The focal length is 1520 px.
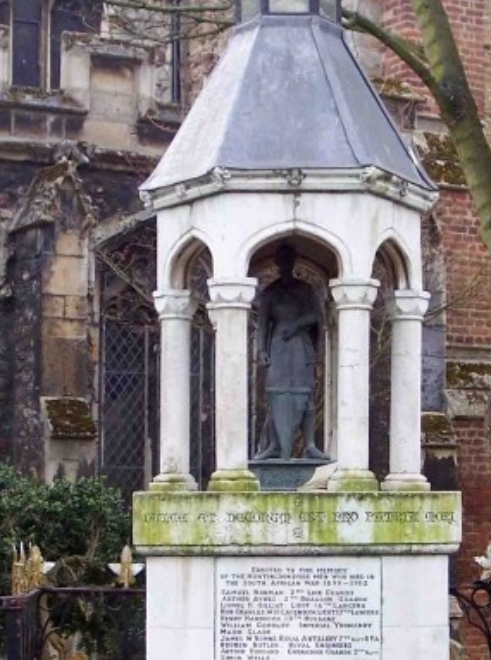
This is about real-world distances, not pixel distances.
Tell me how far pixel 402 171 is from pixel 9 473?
8.94m

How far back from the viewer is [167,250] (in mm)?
6387

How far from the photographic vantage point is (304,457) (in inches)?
257

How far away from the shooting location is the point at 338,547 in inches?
230

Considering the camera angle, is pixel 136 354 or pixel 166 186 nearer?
pixel 166 186

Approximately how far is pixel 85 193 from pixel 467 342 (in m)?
5.15

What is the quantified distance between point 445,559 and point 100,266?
452 inches

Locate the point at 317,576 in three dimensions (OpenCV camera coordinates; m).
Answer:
(0.28, 0.96, 5.86)

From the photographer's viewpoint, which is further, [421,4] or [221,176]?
[421,4]

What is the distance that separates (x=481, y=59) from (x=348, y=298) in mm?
14391

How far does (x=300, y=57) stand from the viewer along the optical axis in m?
6.57

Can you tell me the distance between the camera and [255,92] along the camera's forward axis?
6.42 m

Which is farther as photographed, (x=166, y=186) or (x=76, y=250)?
(x=76, y=250)

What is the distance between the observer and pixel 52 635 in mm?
12360

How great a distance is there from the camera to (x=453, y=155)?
18135mm

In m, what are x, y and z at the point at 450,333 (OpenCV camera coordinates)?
(2.52, 0.04, 18.66)

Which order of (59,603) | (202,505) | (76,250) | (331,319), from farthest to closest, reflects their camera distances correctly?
1. (76,250)
2. (59,603)
3. (331,319)
4. (202,505)

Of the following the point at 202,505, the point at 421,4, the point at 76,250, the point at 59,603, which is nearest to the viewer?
the point at 202,505

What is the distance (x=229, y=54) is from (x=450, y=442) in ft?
34.3

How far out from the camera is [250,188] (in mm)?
6075

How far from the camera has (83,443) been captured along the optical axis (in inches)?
621

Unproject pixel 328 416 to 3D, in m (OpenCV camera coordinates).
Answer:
(0.37, 0.39, 6.81)

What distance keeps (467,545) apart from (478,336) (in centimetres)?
286
